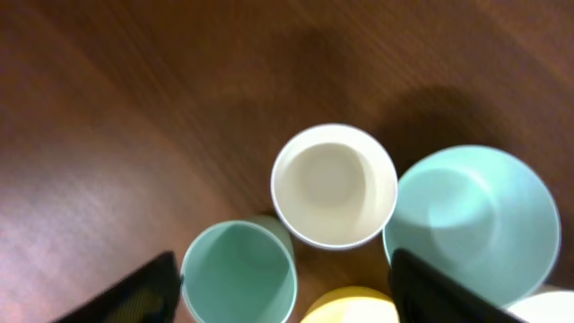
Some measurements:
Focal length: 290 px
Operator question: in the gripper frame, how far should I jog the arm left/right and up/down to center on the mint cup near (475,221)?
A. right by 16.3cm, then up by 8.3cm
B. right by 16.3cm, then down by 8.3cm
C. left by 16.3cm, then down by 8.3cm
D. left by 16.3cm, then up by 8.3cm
B
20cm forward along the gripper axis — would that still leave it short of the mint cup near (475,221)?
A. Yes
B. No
B
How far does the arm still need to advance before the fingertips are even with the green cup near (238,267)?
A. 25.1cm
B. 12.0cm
B
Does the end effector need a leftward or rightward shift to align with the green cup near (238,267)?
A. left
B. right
A
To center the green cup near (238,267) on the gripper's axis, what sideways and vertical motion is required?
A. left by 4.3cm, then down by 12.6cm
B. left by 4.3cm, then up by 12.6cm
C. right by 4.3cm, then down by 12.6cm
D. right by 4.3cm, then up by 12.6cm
A
